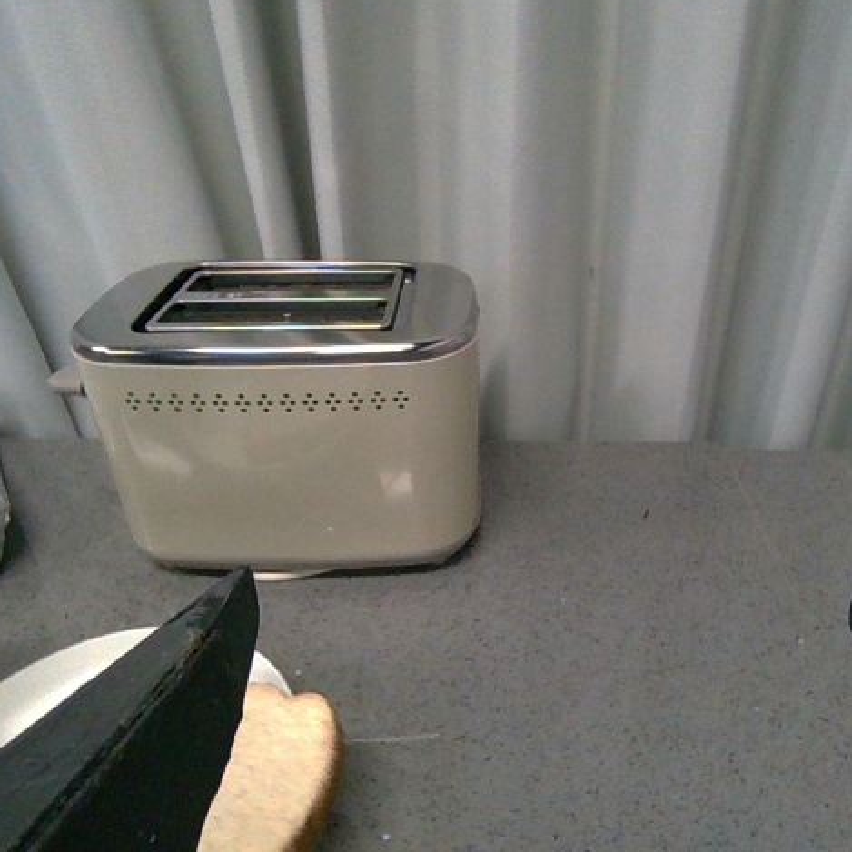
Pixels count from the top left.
With image rows numbered from the top starting at zero, is the row number of the toaster at (287, 406) smaller than that of the bread at (271, 805)? Answer: Yes.
If the toaster at (287, 406) switched sides relative to the gripper, would it end up on the camera's right? Answer: Yes.
